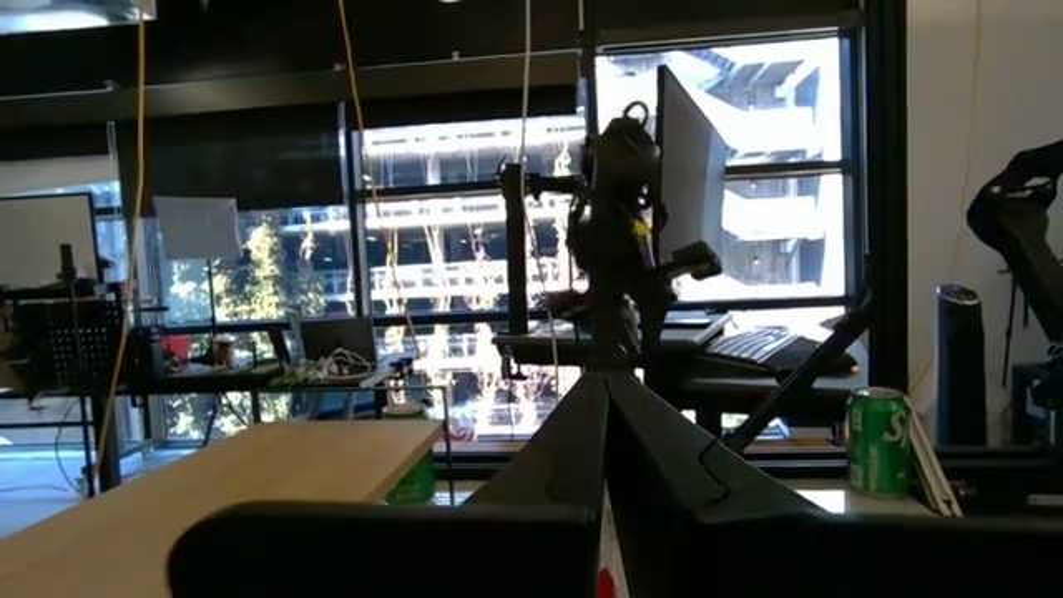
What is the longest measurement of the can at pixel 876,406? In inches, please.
about 4.8in
